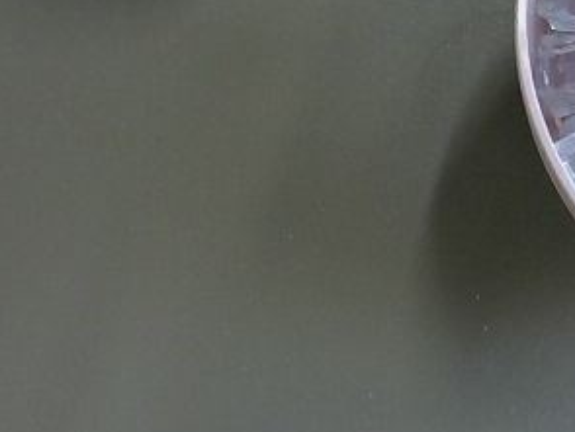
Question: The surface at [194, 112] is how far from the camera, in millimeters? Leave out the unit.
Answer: 367

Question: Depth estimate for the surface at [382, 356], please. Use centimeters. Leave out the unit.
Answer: 34.4

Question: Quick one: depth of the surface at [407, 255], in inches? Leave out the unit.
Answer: 13.7

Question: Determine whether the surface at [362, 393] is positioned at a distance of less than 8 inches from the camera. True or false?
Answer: false

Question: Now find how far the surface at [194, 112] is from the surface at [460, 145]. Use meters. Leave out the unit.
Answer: 0.107

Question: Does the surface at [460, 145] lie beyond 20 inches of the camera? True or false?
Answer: false

